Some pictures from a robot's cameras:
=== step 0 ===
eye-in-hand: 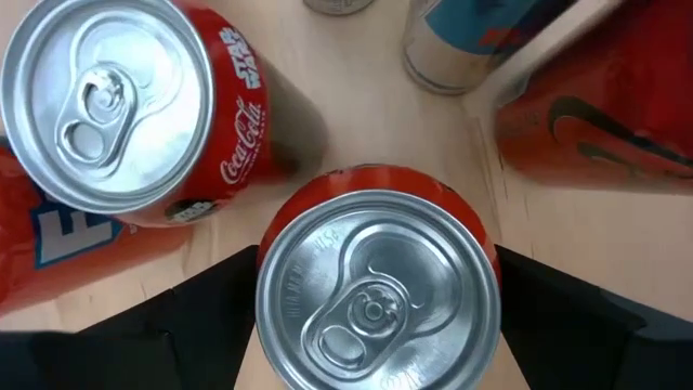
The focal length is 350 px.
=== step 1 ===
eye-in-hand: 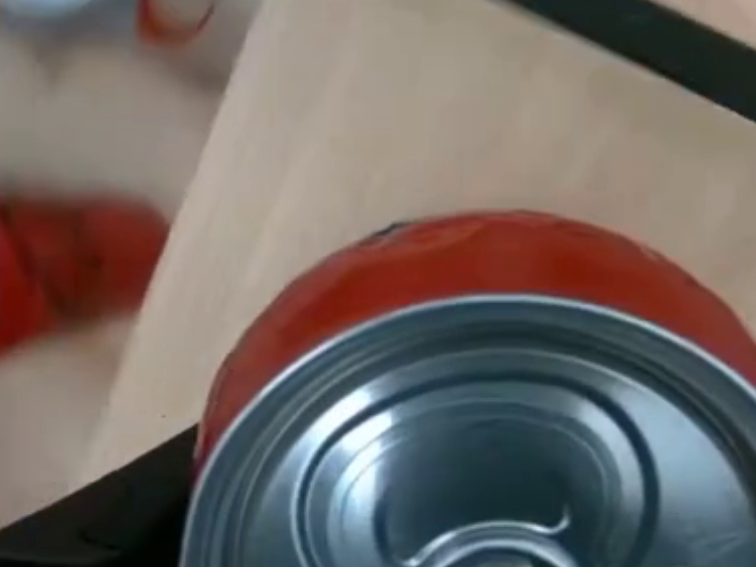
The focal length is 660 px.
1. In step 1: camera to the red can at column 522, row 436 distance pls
6.5 cm
